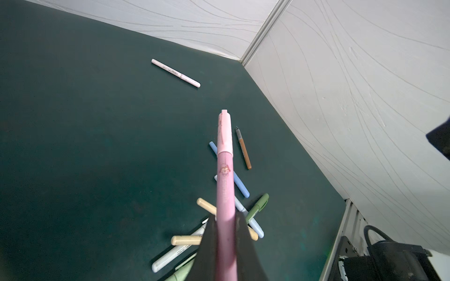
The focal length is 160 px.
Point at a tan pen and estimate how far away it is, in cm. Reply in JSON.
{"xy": [238, 131], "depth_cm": 44.5}
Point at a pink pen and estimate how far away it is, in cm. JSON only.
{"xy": [225, 258], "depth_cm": 7.5}
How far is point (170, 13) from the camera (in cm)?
48.0
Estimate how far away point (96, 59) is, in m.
0.329
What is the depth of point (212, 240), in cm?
7.7
